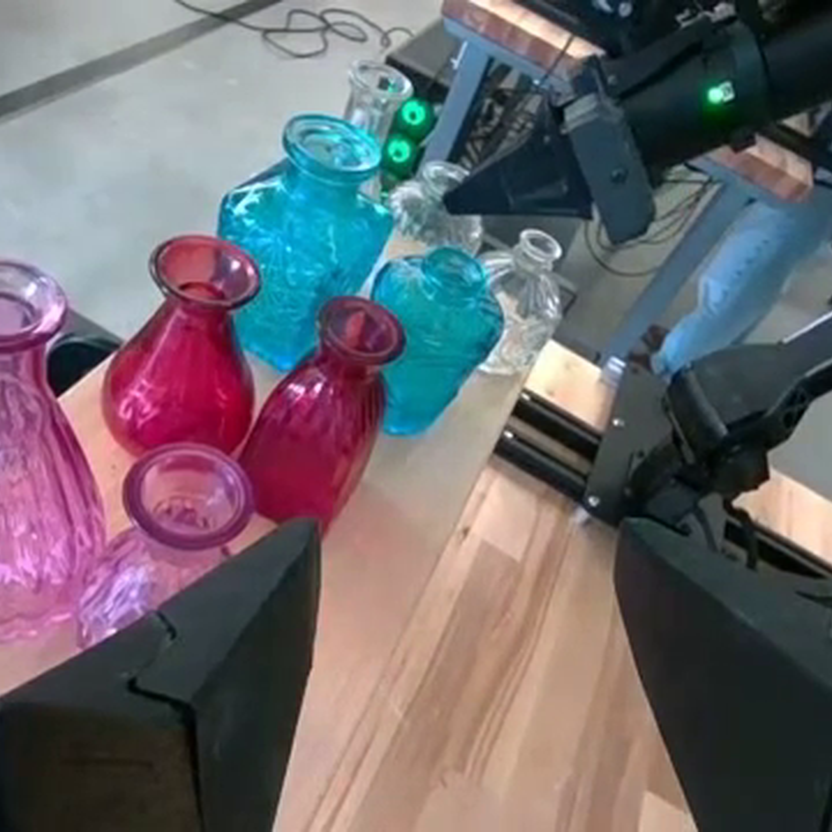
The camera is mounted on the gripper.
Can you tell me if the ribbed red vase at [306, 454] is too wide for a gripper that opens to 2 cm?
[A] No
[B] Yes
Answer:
B
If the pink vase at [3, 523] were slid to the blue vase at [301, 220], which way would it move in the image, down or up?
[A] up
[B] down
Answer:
A
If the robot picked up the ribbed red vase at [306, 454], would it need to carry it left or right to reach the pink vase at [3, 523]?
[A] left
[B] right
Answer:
A
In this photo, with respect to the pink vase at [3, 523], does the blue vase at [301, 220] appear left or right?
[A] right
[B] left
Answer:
A
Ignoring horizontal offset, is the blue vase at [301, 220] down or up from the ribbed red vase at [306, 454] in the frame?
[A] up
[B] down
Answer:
A
